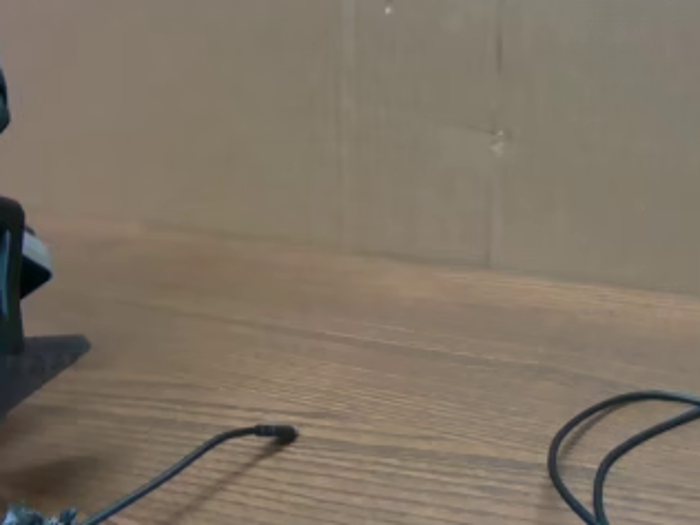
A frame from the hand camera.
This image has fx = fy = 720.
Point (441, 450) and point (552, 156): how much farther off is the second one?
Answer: roughly 18.6 centimetres
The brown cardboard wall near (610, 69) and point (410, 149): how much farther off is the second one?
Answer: roughly 9.4 centimetres
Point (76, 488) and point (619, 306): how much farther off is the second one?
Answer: roughly 16.7 centimetres
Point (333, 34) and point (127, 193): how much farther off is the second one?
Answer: roughly 16.1 centimetres
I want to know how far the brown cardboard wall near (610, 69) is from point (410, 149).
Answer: roughly 18.4 centimetres
